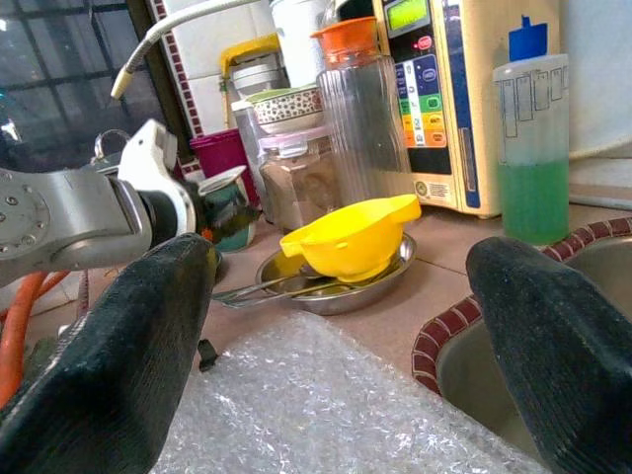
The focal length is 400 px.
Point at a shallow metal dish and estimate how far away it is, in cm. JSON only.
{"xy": [343, 298], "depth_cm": 33.2}
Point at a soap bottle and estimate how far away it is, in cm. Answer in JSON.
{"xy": [531, 84], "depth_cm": 33.1}
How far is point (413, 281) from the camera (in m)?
0.37
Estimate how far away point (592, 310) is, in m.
0.06
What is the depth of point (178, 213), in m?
0.27
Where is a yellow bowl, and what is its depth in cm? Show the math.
Position in the image: (350, 246)
Opposite edges: (309, 264), (420, 213)
Size in the image = √((420 - 309)² + (264 - 213)²) = 122 px
True size ≈ 11.4 cm
Distance from the camera = focal length · true size / size in the image = 400 · 11.4 / 122 = 37.4 cm
